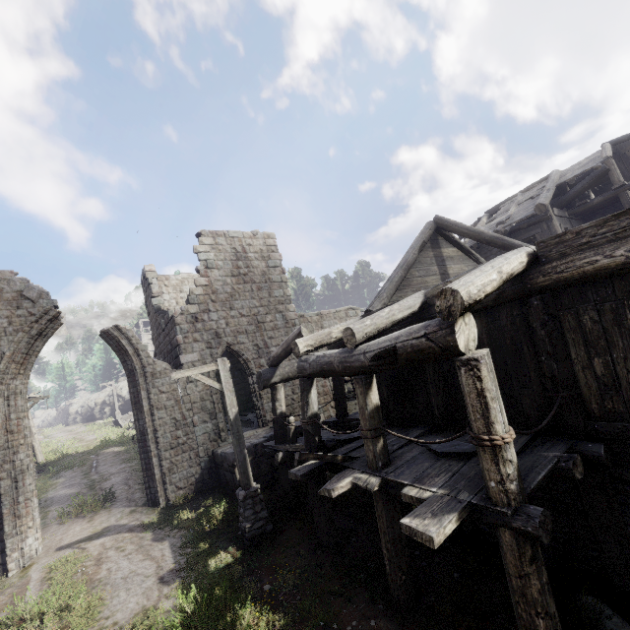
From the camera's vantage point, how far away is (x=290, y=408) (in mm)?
15016

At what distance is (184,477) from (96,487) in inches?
234

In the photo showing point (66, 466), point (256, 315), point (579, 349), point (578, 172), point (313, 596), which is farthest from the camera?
point (66, 466)

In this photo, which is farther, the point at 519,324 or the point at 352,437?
the point at 352,437

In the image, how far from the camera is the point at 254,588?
6.40 metres

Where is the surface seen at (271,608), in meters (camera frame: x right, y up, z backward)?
(-0.83, -5.55, -5.95)

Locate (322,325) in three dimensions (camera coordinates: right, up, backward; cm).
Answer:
(44, -62, -1889)

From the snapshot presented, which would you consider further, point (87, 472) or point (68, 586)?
point (87, 472)

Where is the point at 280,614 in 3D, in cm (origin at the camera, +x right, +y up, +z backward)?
(-62, -528, -555)

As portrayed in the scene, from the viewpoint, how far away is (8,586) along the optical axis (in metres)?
8.24

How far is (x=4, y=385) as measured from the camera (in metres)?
9.84

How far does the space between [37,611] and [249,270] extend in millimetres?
12872

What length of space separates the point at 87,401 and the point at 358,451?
58434 mm

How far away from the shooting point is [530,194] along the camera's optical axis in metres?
19.5

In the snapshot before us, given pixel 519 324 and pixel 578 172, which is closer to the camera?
pixel 519 324

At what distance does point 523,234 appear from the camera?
1731 centimetres

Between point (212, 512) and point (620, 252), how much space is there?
1199cm

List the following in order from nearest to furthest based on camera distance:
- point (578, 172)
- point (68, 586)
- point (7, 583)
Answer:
point (68, 586) → point (7, 583) → point (578, 172)

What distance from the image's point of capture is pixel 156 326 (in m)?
16.7

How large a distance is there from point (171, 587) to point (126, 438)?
20.3 metres

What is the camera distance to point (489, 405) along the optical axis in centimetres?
381

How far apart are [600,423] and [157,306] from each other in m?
17.1

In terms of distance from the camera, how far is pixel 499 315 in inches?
225
